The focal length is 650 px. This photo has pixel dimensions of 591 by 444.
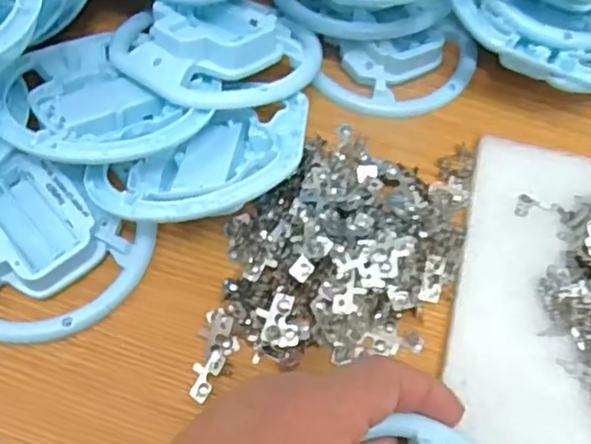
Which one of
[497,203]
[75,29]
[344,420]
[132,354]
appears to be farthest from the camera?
[75,29]

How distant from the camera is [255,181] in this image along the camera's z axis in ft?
0.853

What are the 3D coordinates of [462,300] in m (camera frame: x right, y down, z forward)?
(0.074, 0.035, 0.295)

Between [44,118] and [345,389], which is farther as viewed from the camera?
[44,118]

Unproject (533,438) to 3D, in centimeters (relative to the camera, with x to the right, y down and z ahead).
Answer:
(9.7, 8.9, 27.3)

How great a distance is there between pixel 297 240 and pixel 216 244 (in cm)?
4.3

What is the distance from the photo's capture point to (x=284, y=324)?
0.277 meters

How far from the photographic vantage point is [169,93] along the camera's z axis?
0.981ft

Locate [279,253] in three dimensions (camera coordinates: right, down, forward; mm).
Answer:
(-7, 13, 281)

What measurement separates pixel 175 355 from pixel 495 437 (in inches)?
5.39

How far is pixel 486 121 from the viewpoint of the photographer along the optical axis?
35.2 centimetres

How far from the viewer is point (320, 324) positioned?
283 mm

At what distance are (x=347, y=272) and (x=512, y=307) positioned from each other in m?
0.076

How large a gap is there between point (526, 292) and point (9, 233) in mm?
231

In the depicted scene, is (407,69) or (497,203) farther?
(407,69)

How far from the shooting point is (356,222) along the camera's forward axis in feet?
0.954

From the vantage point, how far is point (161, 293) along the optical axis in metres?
0.291

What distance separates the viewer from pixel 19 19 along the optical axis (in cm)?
26.6

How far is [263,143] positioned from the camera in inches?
11.75

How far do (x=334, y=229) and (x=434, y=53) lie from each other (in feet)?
0.431

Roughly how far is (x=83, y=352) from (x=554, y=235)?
22.2 centimetres

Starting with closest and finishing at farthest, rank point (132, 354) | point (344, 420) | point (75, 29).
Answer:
1. point (344, 420)
2. point (132, 354)
3. point (75, 29)

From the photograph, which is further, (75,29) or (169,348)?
(75,29)
